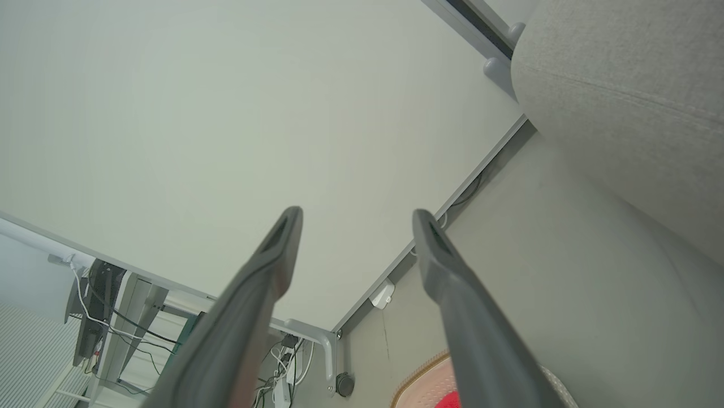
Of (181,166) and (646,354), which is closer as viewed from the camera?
(646,354)

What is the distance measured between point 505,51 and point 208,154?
70.5 centimetres

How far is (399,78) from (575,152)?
0.383 meters

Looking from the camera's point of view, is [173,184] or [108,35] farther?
[173,184]

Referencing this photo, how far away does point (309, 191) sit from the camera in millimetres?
704

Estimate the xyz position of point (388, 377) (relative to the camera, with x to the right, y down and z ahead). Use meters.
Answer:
(0.078, 0.477, 0.745)

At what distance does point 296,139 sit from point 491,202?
1.707ft

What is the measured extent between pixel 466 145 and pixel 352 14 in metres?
0.389

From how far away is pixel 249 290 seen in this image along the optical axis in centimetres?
7.0

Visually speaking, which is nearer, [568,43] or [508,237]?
[568,43]

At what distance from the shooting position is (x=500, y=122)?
665 mm

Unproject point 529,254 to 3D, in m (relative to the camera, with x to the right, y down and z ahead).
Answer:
(0.352, 0.108, 0.569)

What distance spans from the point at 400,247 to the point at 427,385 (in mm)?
383

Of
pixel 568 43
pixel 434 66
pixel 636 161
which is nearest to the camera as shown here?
pixel 636 161

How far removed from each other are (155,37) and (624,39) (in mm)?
703

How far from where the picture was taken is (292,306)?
0.899m

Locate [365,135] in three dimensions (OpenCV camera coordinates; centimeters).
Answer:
(1.2, -15.6, 64.9)

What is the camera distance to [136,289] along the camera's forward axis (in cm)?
83.5

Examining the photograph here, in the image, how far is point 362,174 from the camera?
2.281ft

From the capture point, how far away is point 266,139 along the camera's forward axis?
0.633 m

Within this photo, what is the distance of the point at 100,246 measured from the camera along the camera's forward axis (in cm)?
73.0

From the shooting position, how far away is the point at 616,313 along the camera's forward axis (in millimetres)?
402

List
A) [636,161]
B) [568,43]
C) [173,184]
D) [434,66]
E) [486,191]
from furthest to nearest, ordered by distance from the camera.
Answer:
[486,191], [173,184], [434,66], [568,43], [636,161]
